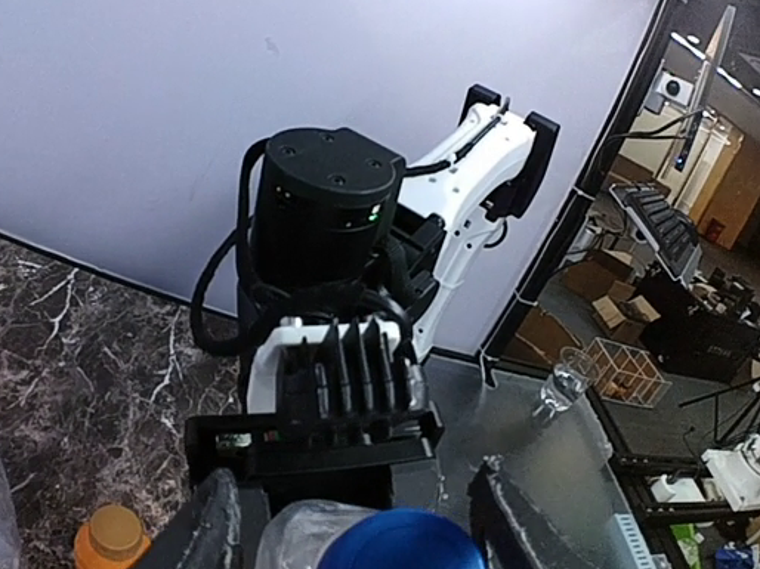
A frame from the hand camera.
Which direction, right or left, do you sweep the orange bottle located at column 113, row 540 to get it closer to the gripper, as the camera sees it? right
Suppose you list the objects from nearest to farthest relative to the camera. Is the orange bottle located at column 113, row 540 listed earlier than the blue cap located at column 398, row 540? no
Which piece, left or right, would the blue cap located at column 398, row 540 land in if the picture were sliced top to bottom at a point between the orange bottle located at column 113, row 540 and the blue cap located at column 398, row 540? right
